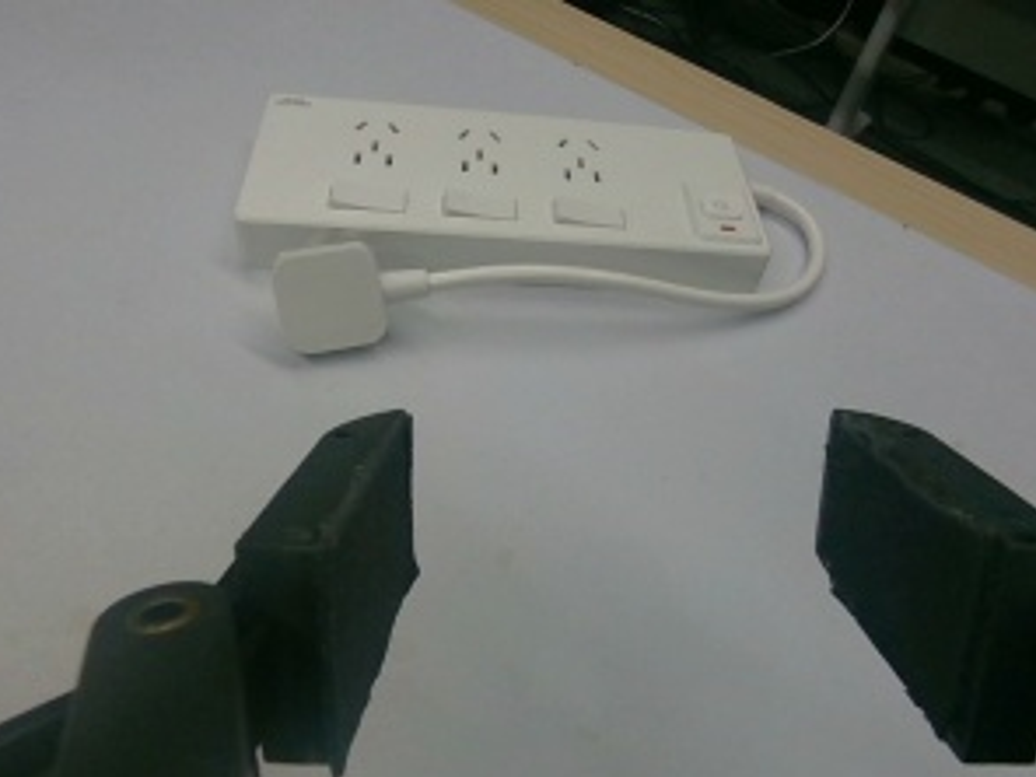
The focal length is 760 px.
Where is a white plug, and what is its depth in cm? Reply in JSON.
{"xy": [330, 299], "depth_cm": 26.5}
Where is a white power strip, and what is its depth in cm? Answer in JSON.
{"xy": [498, 180], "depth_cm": 31.8}
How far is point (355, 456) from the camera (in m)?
0.09
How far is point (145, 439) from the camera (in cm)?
24.9
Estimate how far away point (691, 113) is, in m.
0.47
